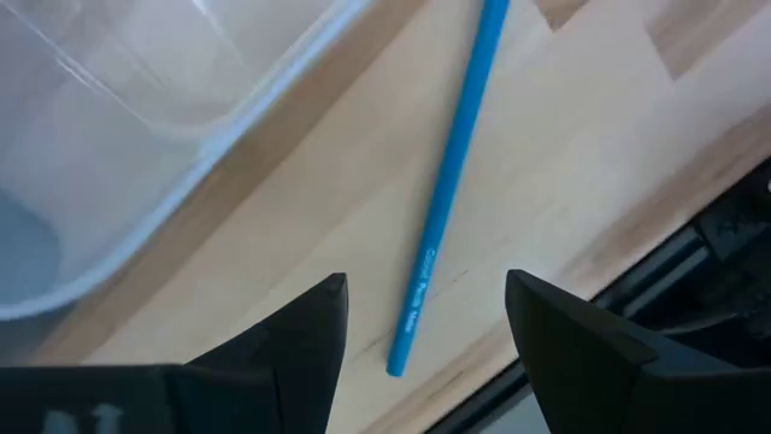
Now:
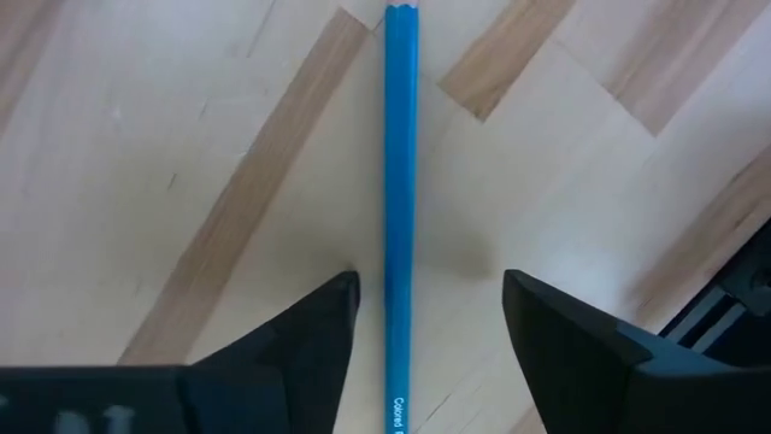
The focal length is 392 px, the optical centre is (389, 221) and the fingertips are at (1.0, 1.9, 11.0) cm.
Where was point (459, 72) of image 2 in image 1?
out of view
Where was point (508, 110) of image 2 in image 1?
[573, 28]
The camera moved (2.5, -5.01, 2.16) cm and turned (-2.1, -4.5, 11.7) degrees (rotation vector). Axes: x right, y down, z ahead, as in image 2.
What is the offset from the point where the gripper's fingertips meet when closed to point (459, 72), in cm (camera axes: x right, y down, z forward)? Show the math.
Same point in image 1: out of view, so can't triangulate
Estimated depth ≈ 9.0 cm
Right of the camera = (x − centre x) × depth / focal length = (459 − 389) × 9.0 / 392 = 1.6 cm
Down from the camera = (y − centre y) × depth / focal length = (72 − 221) × 9.0 / 392 = -3.4 cm
Offset = (right, down, depth) − fingertips = (1.6, -3.4, 9.0) − (1.0, 1.9, 11.0) = (0.6, -5.3, -2.0) cm
Between the fingers? no
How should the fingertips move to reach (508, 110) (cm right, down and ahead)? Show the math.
Same point in image 1: (573, 28)
Lens distortion: small
With the camera's turn undone = (573, 28) rotated by (2.1, 4.5, -11.7) degrees = (568, -37)
Parallax in y = -37 − 110 = -147 px
Pixels from centre = -37 − 221 = -258 px
Depth = (focal length × move down − pixels from centre × move ahead) / parallax = (392 × (-5.01) − (-258) × 2.16) / (-147) = (-1963.92 − (-557.28)) / (-147) = -1406.64 / (-147) = 9.6 cm
Right of the camera = (x − centre x) × depth / focal length = (508 − 389) × 9.6 / 392 = 2.9 cm
Down from the camera = (y − centre y) × depth / focal length = (110 − 221) × 9.6 / 392 = -2.7 cm
Offset = (right, down, depth) − fingertips = (2.9, -2.7, 9.6) − (1.0, 1.9, 11.0) = (1.9, -4.6, -1.4) cm
Between the fingers? no
